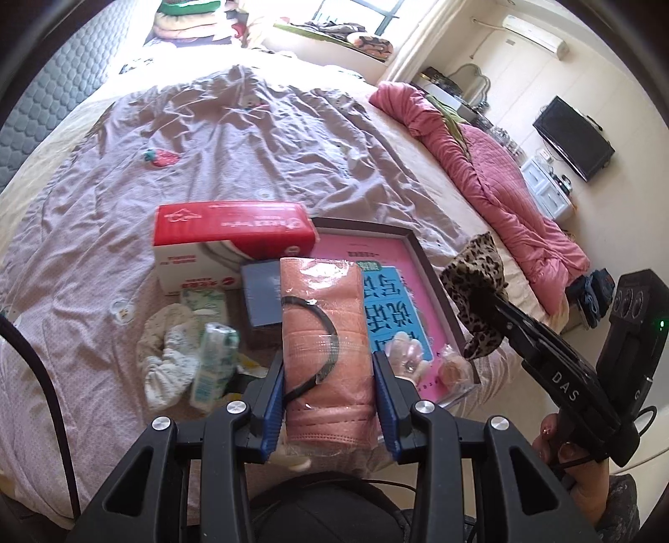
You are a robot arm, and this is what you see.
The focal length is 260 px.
[request] The spot at (268, 428) nearer to the lens than the spot at (187, 400)? True or false?
[reply] true
[request] For this image, is the spot at (158, 257) less than 150 millimeters away from the camera? True or false?
[reply] false
[request] Which is at a greater distance from the camera, the spot at (300, 356) or the spot at (140, 158)? Use a full sentence.
[reply] Between the spot at (140, 158) and the spot at (300, 356), the one that lies farther from the camera is the spot at (140, 158).
